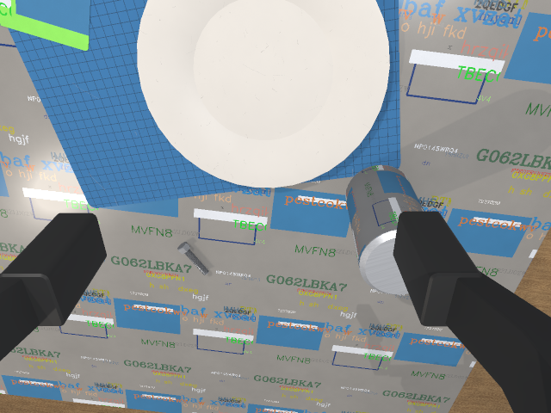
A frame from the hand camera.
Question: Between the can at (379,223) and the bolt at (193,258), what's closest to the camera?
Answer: The can

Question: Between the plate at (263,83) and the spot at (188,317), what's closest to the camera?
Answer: The plate at (263,83)

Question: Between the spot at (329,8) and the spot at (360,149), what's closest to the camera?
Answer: The spot at (329,8)

